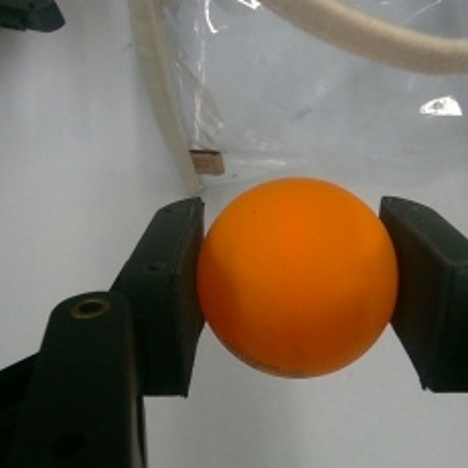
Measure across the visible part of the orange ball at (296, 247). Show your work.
Actual size ≈ 4.1 cm
Edges: (296, 179), (296, 375)
Size in pixels = 375 - 179 = 196 px
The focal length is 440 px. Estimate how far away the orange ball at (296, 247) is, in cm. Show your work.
Depth = focal length * actual size / size in pixels = 440 * 4.1 / 196 = 9.2 cm
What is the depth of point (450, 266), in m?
0.075
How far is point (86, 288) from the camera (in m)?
0.298
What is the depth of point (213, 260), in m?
0.091
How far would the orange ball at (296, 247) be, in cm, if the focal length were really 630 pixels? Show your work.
Depth = focal length * actual size / size in pixels = 630 * 4.1 / 196 = 13.2 cm
